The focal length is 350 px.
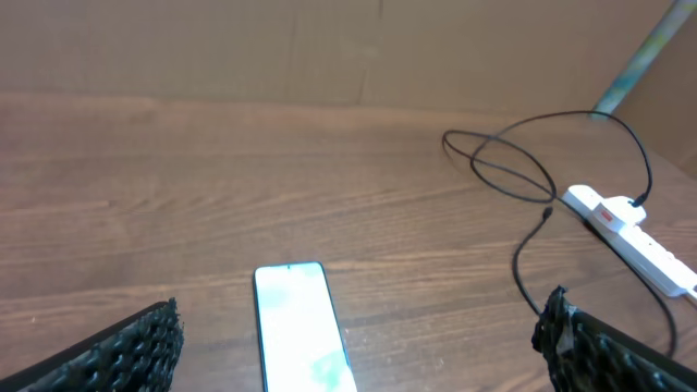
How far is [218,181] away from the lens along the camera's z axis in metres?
0.468

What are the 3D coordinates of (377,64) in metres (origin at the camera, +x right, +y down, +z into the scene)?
(0.053, -0.249, 0.669)

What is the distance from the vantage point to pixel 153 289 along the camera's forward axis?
0.341m

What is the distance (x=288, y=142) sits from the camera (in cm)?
56.8

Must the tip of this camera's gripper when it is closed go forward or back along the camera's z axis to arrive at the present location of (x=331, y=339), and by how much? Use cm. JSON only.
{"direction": "forward", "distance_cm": 23.8}

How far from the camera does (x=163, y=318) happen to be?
0.087m

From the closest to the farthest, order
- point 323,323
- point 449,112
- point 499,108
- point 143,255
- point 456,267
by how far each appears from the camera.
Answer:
1. point 323,323
2. point 143,255
3. point 456,267
4. point 449,112
5. point 499,108

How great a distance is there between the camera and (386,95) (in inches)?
28.25

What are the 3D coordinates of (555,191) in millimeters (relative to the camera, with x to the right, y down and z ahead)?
(369, -10, 629)

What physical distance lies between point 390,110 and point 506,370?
1.701ft

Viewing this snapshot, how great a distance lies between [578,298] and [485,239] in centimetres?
13.4

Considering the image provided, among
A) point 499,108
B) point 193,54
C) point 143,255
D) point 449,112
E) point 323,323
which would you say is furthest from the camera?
point 499,108

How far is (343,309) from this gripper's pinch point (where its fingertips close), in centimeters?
28.5

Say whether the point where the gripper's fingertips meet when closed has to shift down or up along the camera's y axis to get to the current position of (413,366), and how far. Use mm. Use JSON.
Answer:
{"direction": "down", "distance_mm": 129}

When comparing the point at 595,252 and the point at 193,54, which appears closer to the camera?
the point at 595,252

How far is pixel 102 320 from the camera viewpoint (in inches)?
12.17

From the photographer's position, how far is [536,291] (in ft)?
1.455

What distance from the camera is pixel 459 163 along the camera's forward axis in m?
0.627

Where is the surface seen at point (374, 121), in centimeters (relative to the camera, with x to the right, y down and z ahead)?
(4.7, -14.3, 67.7)

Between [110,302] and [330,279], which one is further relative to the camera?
[330,279]

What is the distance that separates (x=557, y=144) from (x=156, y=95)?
0.804m

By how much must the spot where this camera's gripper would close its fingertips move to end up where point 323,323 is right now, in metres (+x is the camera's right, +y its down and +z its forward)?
(-0.024, 0.090, 0.247)

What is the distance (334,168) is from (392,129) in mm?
186

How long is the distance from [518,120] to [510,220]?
39.4 centimetres

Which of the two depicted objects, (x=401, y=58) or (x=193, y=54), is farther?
(x=401, y=58)

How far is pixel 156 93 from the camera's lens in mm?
580

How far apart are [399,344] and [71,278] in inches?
12.64
